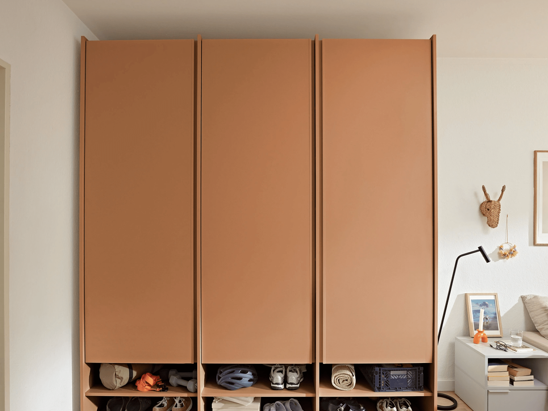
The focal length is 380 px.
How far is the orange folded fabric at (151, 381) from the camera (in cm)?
247.1
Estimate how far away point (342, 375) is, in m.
2.447
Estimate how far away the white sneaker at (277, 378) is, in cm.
244.1
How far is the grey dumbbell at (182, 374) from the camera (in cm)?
254.7
